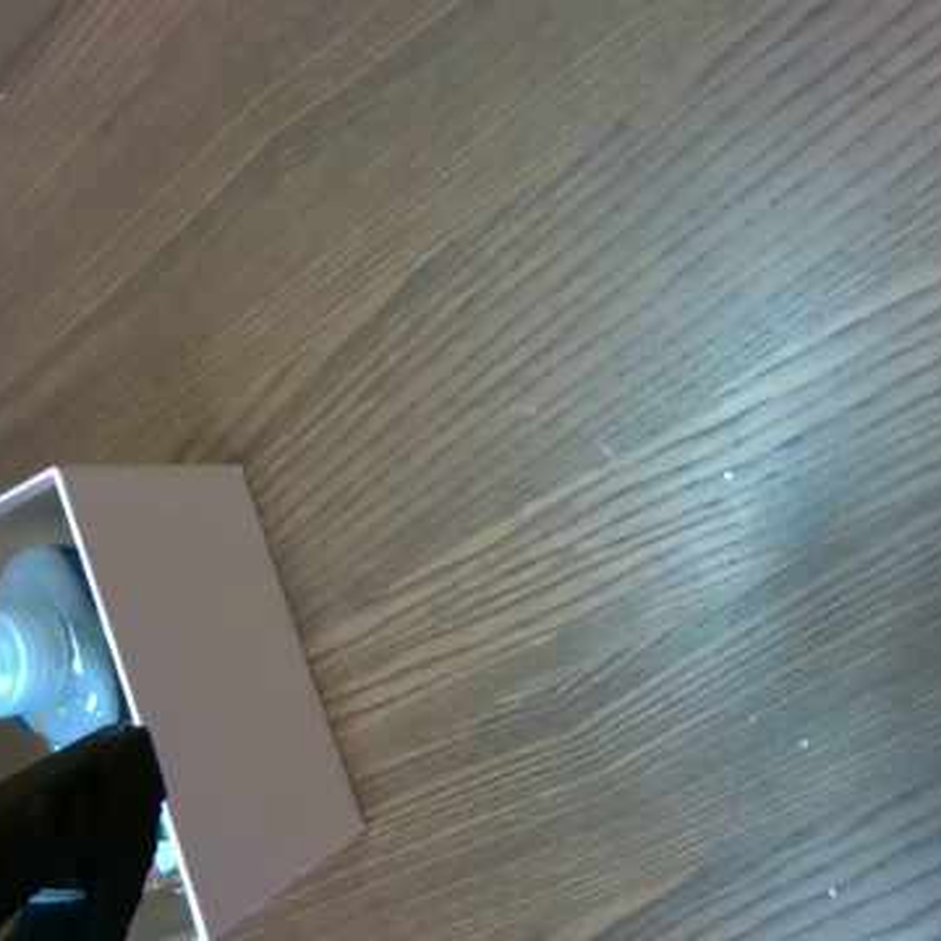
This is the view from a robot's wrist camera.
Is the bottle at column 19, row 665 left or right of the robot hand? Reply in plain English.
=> Measured against the claw, the bottle at column 19, row 665 lies left.
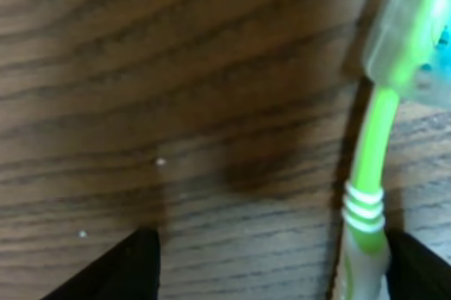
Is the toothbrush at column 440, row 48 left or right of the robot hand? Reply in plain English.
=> Measured against the claw, the toothbrush at column 440, row 48 lies right.
